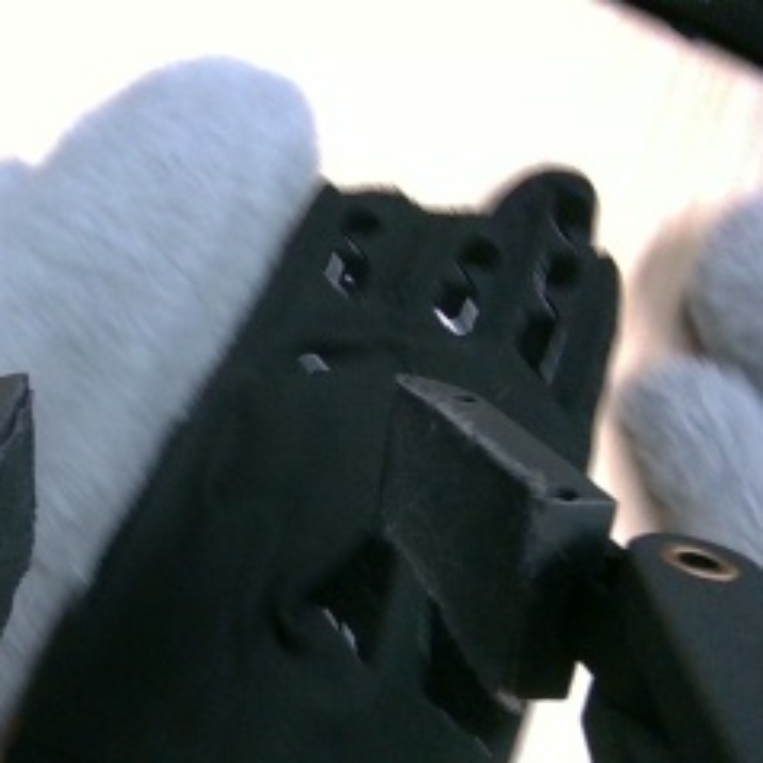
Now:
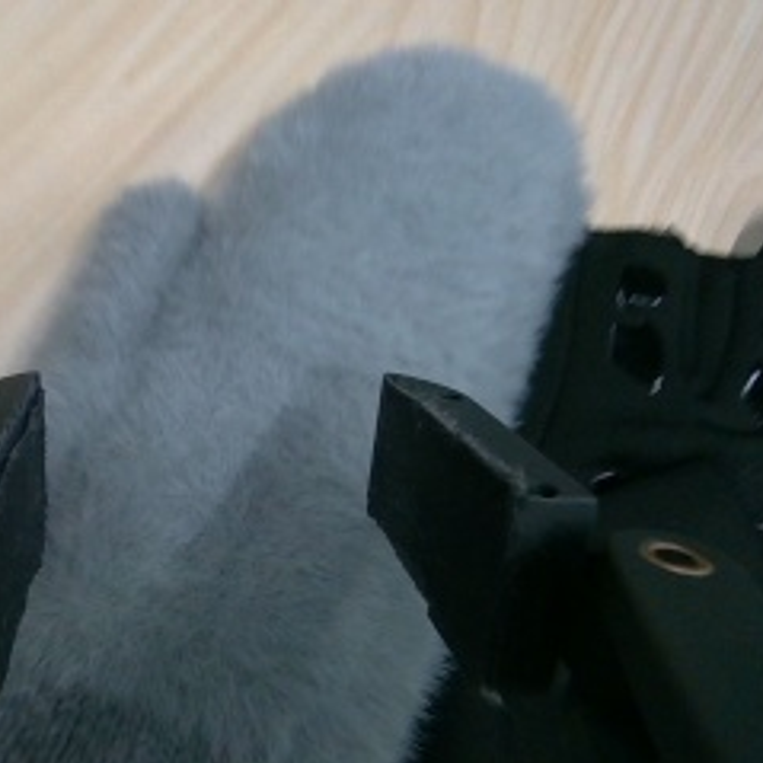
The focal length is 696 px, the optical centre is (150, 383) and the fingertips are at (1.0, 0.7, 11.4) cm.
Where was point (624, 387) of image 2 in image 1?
[330, 294]
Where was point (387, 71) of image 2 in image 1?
[177, 73]
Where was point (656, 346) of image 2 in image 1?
[363, 267]
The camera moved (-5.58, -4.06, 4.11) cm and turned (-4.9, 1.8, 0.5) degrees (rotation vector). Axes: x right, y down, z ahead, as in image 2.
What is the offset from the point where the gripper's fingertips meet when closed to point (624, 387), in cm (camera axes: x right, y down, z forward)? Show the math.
In image 1: (330, 294)
Lens distortion: small
Without the rotation = (330, 294) rotated by (4.9, -1.8, -0.5) degrees = (308, 232)
Shift in x = 308 − 624 = -316 px
Pixels from centre = 308 − 150 = 158 px
Depth = (focal length × move right − pixels from centre × move ahead) ÷ shift = (696 × (-5.58) − 158 × 4.11) ÷ (-316) = (-3883.68 − 649.38) ÷ (-316) = -4533.06 ÷ (-316) = 14.3 cm
Right of the camera = (x − centre x) × depth ÷ focal length = (624 − 150) × 14.3 ÷ 696 = 9.7 cm
Down from the camera = (y − centre y) × depth ÷ focal length = (387 − 383) × 14.3 ÷ 696 = 0.1 cm
From the fingertips = (right, down, depth) − fingertips = (9.7, 0.1, 14.3) − (1.0, 0.7, 11.4) = (8.7, -0.6, 2.9) cm
Between the fingers? no
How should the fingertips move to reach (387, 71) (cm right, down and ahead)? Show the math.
In image 1: (177, 73)
Lens distortion: small
Without the rotation = (177, 73) rotated by (4.9, -1.8, -0.5) degrees = (153, -1)
Shift in x = 153 − 387 = -234 px
Pixels from centre = 153 − 150 = 3 px
Depth = (focal length × move right − pixels from centre × move ahead) ÷ shift = (696 × (-5.58) − 3 × 4.11) ÷ (-234) = (-3883.68 − 12.33) ÷ (-234) = -3896.01 ÷ (-234) = 16.6 cm
Right of the camera = (x − centre x) × depth ÷ focal length = (387 − 150) × 16.6 ÷ 696 = 5.7 cm
Down from the camera = (y − centre y) × depth ÷ focal length = (71 − 383) × 16.6 ÷ 696 = -7.4 cm
From the fingertips = (right, down, depth) − fingertips = (5.7, -7.4, 16.6) − (1.0, 0.7, 11.4) = (4.7, -8.1, 5.2) cm
Between the fingers? no
